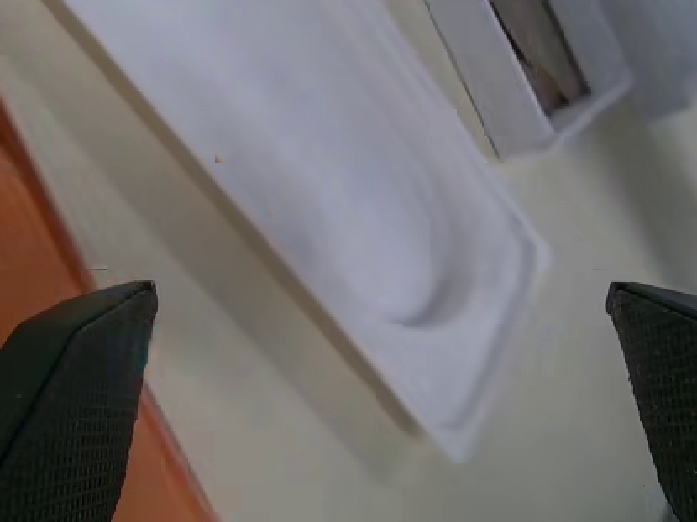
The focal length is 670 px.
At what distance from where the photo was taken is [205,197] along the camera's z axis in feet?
0.496

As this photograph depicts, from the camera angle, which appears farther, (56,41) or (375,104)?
(375,104)

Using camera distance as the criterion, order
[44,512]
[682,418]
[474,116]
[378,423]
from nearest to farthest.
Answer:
[44,512] < [682,418] < [378,423] < [474,116]

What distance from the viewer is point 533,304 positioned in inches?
9.21

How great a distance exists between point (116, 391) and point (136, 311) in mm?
15

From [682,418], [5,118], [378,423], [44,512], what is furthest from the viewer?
[378,423]

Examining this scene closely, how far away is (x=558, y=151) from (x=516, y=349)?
10.1 cm

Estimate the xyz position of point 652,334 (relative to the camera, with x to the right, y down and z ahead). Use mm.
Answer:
(41, 10, 91)

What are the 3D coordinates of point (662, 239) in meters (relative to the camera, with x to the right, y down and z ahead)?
(0.156, -0.011, 0.336)

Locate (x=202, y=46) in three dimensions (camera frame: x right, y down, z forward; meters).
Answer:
(-0.036, -0.053, 0.161)

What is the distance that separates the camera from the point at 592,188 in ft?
0.958

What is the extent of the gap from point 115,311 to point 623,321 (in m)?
0.072

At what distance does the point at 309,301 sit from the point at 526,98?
12.4cm

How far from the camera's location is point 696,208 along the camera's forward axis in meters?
0.381

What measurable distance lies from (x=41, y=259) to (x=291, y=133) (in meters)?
0.077

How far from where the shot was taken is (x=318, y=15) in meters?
0.195

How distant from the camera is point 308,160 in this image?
0.579 ft

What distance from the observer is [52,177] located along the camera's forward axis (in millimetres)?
128

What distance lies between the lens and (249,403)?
146 mm

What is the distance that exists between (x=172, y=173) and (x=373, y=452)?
0.276ft

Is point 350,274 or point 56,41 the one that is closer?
point 56,41

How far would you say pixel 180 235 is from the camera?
144 mm
